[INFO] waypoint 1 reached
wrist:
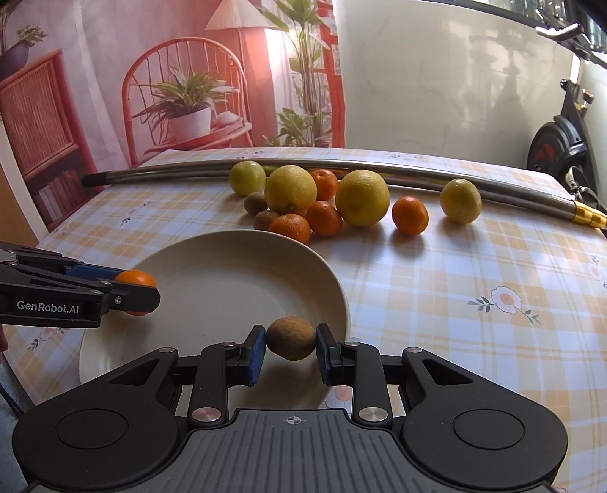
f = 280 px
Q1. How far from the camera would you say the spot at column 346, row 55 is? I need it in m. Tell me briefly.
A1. Approximately 1.003 m.

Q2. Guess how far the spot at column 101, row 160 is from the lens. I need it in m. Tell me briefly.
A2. About 0.611 m from the camera.

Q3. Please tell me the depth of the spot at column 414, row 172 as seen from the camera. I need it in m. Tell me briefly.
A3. Maybe 0.314 m.

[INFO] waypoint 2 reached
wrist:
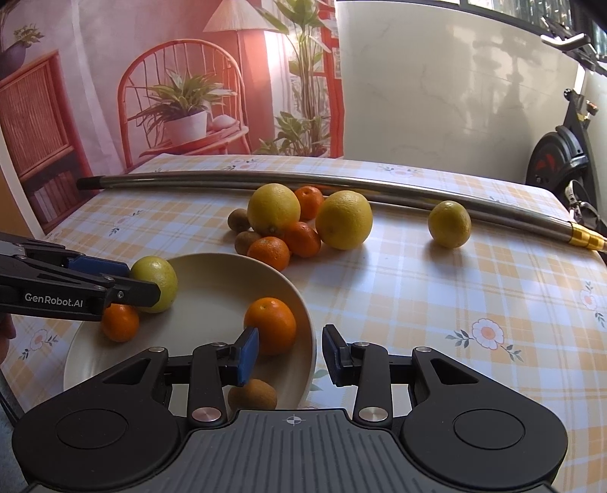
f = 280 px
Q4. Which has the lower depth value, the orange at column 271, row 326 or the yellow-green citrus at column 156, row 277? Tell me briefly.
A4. Should be the orange.

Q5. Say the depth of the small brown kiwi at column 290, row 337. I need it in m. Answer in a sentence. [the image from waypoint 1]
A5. It's about 0.134 m away.

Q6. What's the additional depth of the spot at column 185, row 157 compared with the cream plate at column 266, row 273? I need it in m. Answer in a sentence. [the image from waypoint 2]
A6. Depth difference is 0.363 m.

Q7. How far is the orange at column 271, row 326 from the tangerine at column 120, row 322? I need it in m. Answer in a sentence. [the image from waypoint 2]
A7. They're about 0.125 m apart.

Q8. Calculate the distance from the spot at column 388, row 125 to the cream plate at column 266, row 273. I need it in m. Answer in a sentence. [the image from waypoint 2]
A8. I'd say 1.289 m.

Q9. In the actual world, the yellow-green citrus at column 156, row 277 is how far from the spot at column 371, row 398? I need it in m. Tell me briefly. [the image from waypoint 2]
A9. Around 0.192 m.

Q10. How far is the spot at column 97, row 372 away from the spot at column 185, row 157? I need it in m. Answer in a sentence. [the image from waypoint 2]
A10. They're about 0.535 m apart.

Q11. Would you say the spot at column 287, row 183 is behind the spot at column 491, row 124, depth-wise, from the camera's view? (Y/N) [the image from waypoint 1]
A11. N.

